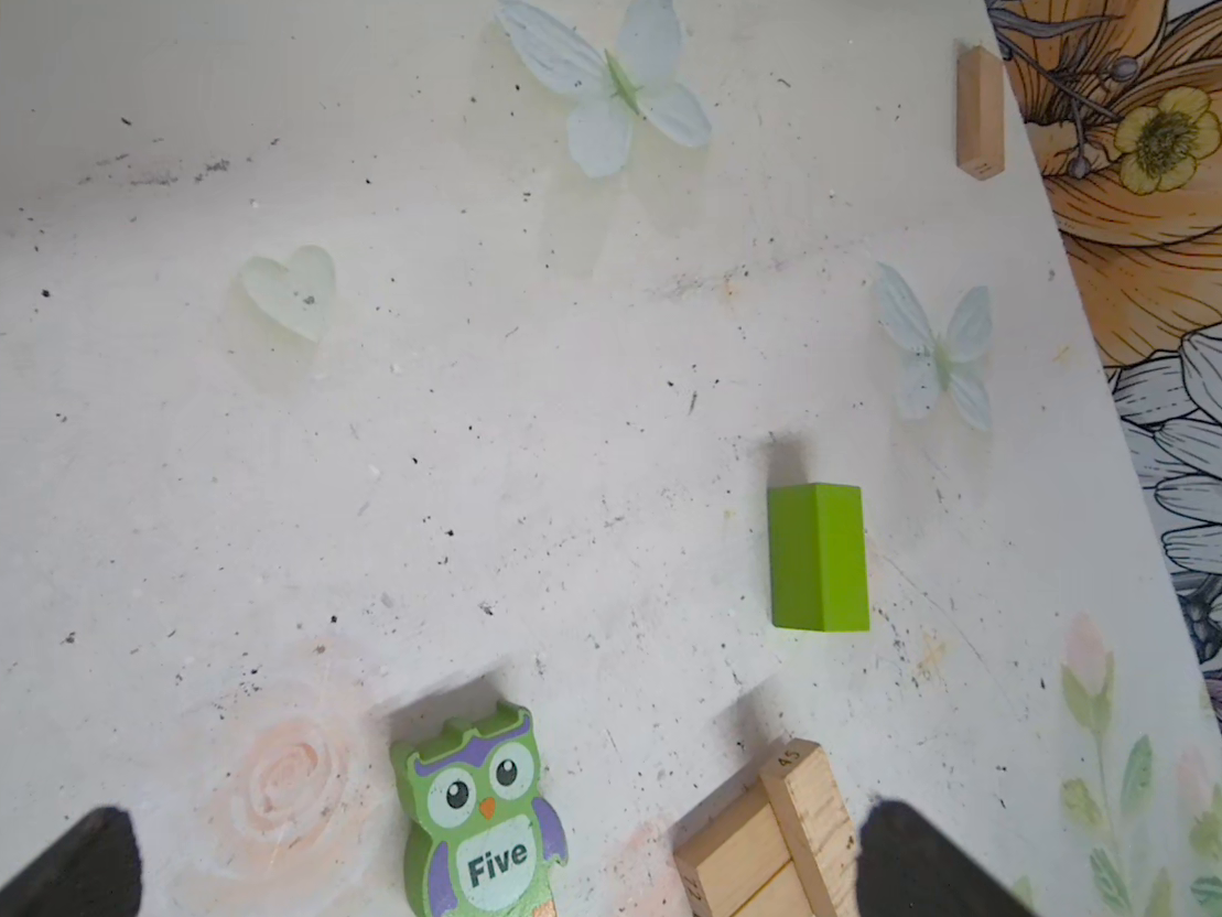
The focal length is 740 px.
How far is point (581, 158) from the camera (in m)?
0.335
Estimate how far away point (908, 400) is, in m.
0.410
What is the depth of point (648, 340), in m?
0.337
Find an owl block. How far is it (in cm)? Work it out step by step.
Location: (489, 842)
Edges: (405, 859), (557, 816)
Apparent size = √((557 - 405)² + (859 - 816)²) = 158 px
True size ≈ 5.4 cm
Depth = focal length × true size / apparent size = 740 × 5.4 / 158 = 25.3 cm
